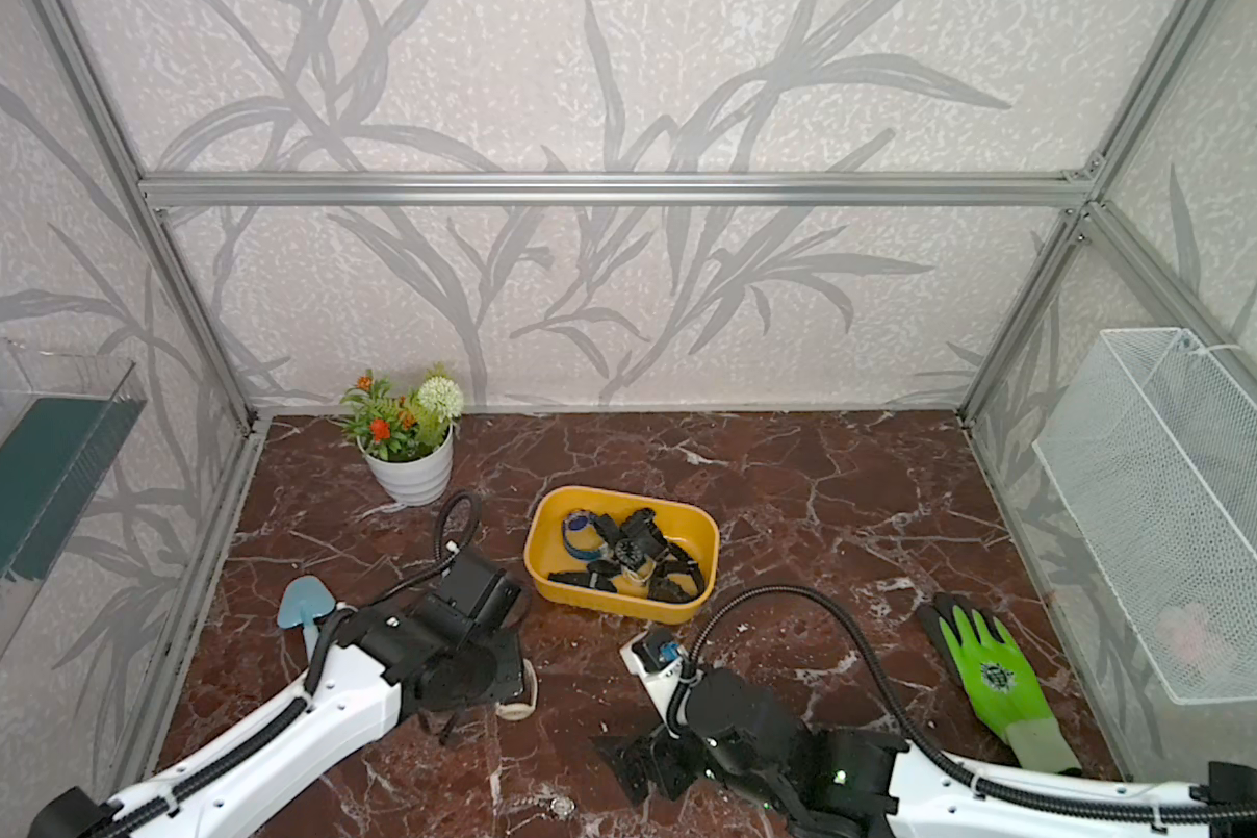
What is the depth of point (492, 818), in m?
0.84
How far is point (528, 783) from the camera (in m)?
0.86
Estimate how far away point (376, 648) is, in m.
0.58
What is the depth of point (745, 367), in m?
1.22
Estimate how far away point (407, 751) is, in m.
0.89
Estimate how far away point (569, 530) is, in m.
1.07
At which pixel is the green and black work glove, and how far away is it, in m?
(996, 675), 0.923 m
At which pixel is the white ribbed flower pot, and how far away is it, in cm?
(421, 479), 106.4 cm
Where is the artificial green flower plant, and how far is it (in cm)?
(392, 426), 100.4 cm
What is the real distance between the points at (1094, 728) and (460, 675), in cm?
78.0
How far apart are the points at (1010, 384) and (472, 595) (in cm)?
96.8
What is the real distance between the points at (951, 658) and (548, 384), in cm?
69.4
